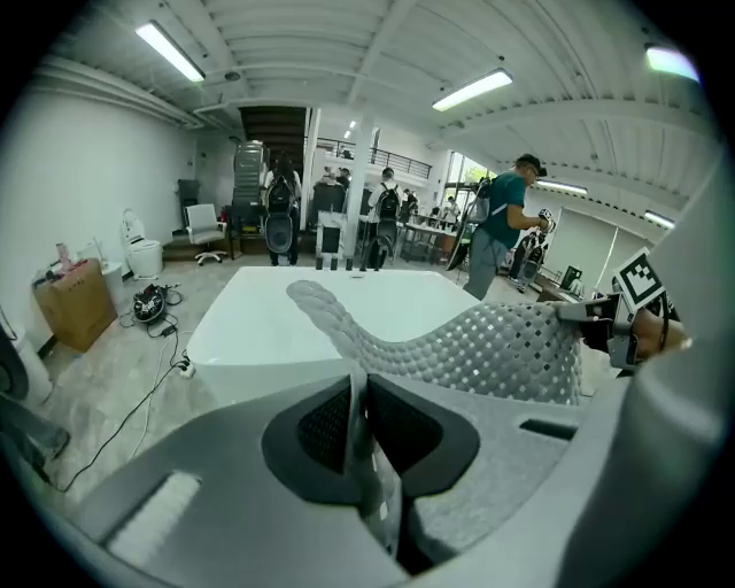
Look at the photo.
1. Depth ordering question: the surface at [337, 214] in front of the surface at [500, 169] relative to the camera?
yes
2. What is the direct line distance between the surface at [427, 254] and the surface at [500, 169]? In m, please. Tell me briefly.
About 2.89m, straight-line.
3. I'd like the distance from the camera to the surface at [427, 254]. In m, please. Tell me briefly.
I'd estimate 3.94m.
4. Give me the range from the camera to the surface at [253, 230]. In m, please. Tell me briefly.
It's about 2.56m away.
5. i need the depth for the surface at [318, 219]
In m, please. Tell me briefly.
Approximately 2.46m.
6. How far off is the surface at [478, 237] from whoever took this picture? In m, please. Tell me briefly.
1.09m.
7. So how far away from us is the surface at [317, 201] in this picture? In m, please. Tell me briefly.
Estimated at 2.87m.
